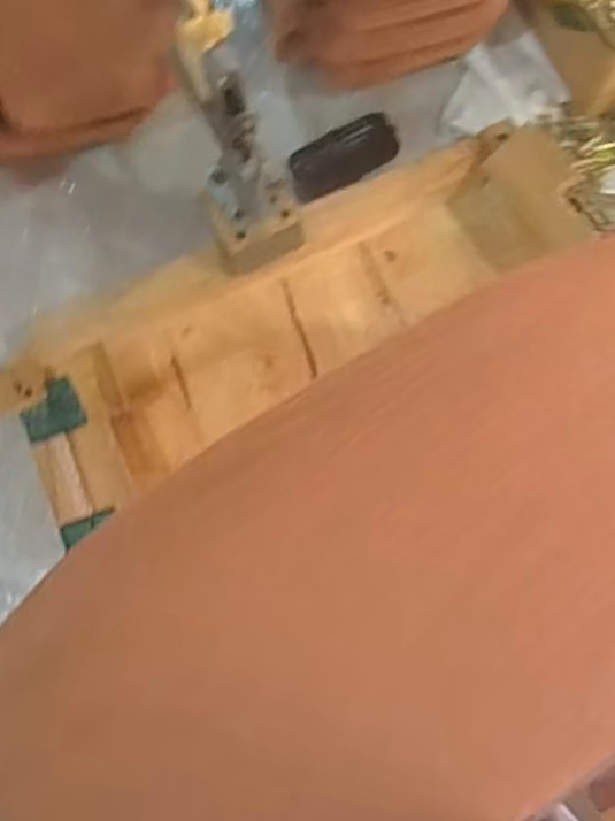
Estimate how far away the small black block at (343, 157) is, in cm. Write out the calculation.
Edges: (291, 181), (397, 131)
Real span ≈ 11.4 cm
Span in the image = √((397 - 291)² + (181 - 131)²) = 117 px
Focal length ≈ 790 px
Depth = focal length · real span / span in the image = 790 · 11.4 / 117 = 77.0 cm
